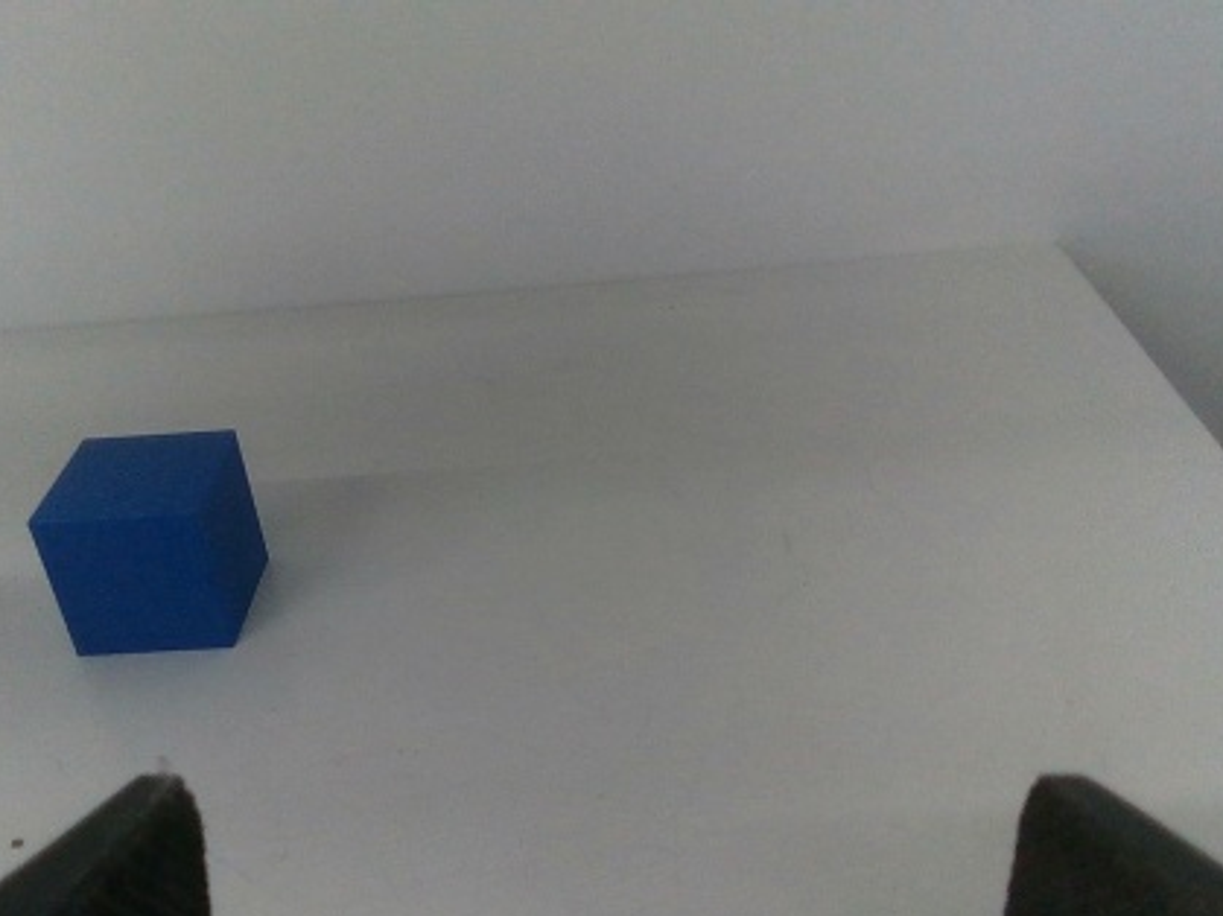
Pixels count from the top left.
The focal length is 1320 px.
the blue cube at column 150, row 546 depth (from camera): 395 millimeters.
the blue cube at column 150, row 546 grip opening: 75 millimeters.
